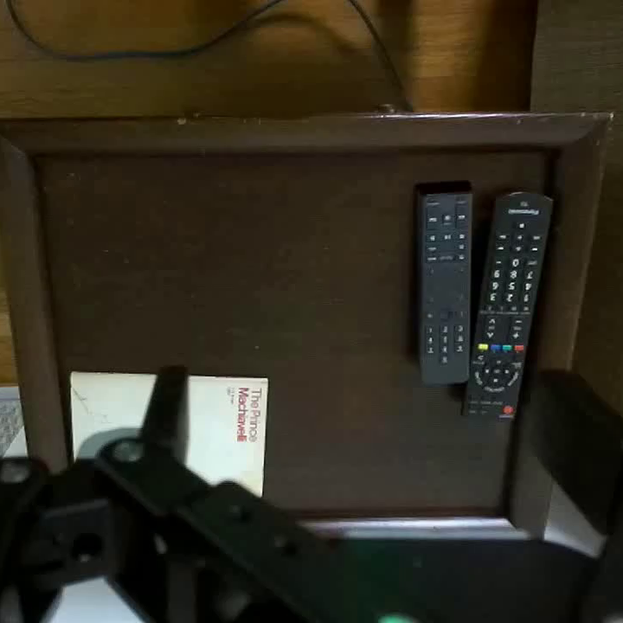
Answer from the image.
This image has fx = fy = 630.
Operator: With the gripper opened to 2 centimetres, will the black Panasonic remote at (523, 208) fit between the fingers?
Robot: no
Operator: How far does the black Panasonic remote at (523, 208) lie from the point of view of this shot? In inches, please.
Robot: 21.0 inches
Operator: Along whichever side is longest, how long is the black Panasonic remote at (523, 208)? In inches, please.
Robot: 8.1 inches
